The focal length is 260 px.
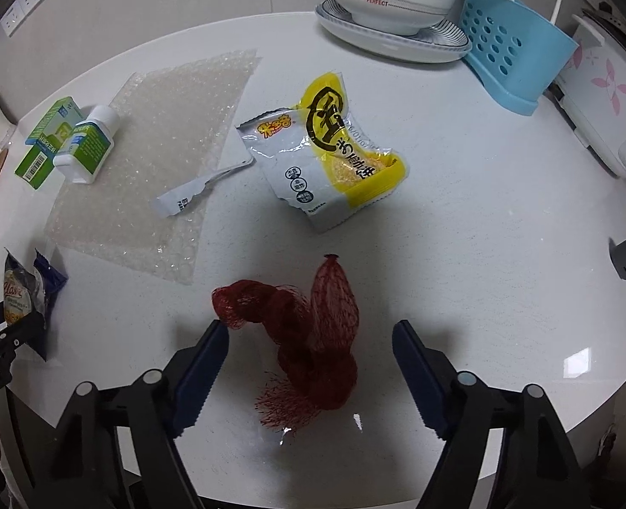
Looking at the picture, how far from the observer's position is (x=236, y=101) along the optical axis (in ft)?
0.636

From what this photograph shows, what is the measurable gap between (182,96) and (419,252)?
0.826ft

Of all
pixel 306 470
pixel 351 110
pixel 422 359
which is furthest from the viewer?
pixel 351 110

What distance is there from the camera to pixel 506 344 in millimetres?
132

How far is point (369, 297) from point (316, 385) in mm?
57

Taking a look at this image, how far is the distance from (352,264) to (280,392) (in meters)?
0.082

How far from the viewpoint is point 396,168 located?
0.494 ft

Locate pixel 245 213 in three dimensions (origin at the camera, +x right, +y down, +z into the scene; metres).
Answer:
(-0.042, -0.025, 0.160)

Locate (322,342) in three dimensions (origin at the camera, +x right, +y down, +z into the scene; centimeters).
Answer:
(0.4, 4.1, 11.9)

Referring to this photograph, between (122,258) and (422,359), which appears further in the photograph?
(122,258)

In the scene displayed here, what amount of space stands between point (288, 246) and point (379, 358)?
0.082 meters

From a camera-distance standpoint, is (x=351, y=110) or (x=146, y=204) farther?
(x=351, y=110)

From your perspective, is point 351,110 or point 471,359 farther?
point 351,110

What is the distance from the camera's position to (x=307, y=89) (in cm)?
14.6

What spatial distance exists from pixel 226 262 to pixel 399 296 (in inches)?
4.04

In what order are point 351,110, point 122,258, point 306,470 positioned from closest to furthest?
point 306,470 → point 122,258 → point 351,110

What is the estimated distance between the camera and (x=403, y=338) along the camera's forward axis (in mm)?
96

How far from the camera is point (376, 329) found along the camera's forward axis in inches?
5.42

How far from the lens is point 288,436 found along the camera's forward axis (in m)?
0.119

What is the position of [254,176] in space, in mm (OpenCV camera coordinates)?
(-39, -52, 168)

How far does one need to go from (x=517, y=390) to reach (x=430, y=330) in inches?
3.51

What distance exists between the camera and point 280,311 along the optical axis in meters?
0.116

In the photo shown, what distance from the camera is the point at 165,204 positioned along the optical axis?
0.143 metres
